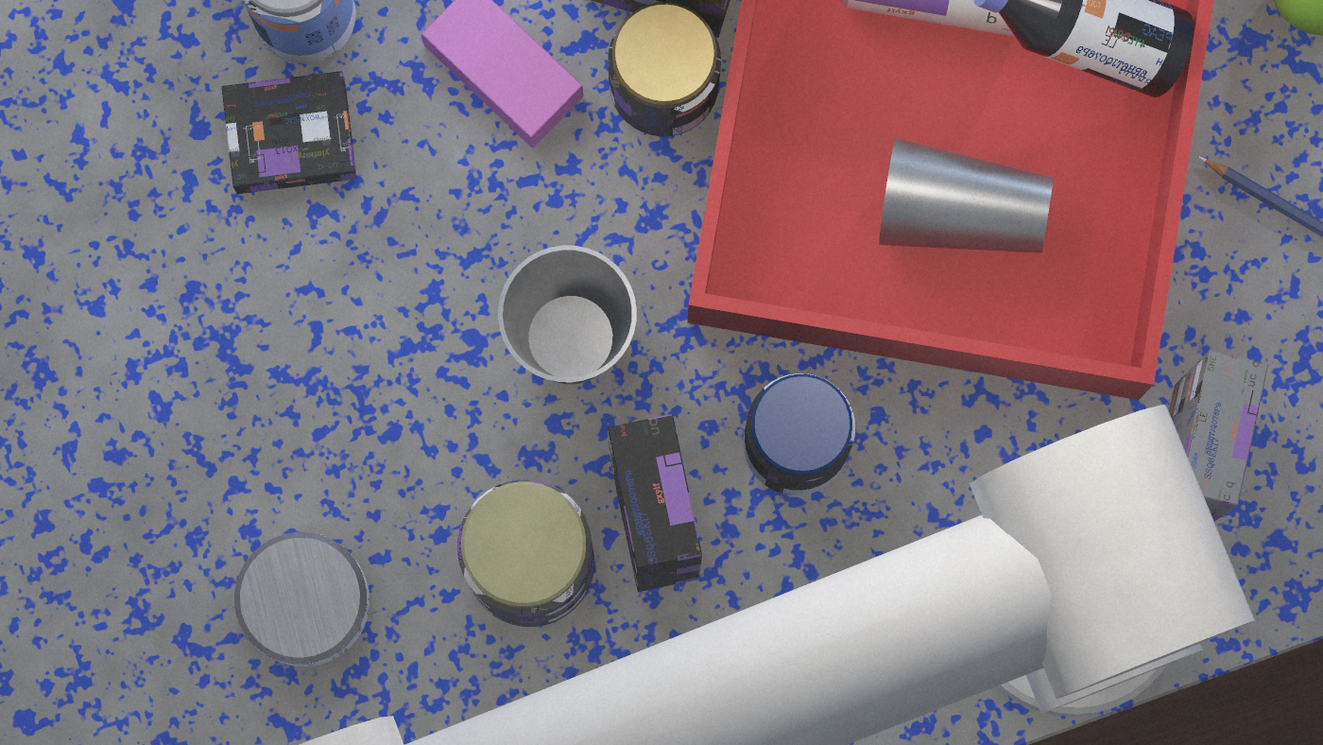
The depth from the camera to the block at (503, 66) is 2.5 metres.
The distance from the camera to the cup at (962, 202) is 2.4 metres.
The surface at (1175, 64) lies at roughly 2.4 metres from the camera.
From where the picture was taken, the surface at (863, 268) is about 2.5 metres away.
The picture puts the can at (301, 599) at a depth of 2.4 metres.
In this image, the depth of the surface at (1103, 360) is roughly 2.5 metres.
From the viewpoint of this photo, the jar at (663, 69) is 2.4 metres away.
